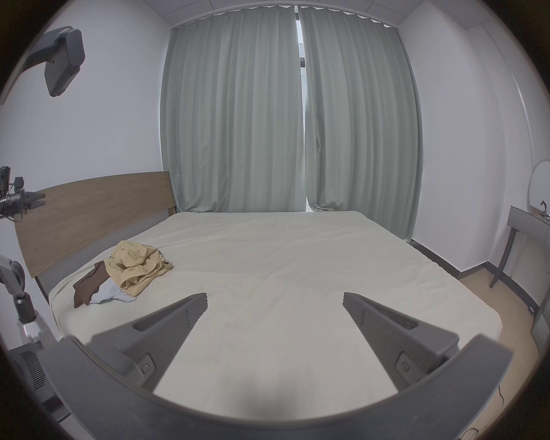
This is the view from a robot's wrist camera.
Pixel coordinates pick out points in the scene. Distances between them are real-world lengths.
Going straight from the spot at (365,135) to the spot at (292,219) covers 1099 mm.
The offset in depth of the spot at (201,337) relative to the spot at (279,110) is -886 mm.
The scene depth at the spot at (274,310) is 389 mm.
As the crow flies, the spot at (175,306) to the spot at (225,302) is 419 mm.
